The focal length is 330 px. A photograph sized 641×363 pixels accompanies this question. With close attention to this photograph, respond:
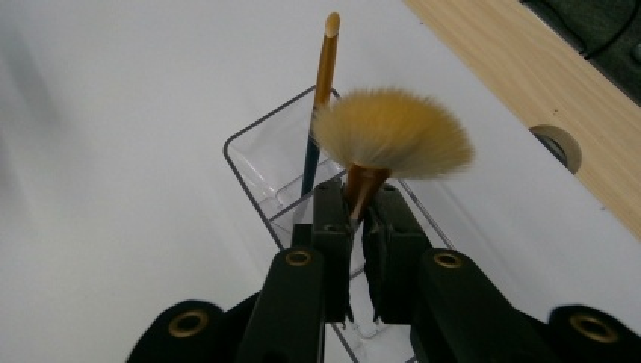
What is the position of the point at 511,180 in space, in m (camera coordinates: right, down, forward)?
(0.145, 0.000, 0.248)

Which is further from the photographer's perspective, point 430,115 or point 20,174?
point 20,174

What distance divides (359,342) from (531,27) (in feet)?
1.058

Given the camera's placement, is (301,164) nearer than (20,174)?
Yes

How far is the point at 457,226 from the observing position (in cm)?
24.0

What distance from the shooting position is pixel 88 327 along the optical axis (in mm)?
240

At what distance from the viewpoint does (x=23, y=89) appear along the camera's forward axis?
0.305 metres

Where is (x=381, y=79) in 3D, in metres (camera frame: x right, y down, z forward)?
(0.052, -0.086, 0.278)

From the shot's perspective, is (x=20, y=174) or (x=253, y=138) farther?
(x=20, y=174)

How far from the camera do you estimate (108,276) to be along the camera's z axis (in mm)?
249

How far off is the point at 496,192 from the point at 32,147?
390 mm

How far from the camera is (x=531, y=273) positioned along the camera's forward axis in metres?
0.228

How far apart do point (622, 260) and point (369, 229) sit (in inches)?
9.48

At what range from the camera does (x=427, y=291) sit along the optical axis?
2.59 inches

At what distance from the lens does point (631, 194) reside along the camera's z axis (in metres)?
0.264

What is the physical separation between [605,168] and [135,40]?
432 millimetres

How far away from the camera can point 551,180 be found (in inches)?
9.66

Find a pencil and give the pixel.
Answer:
(322, 99)
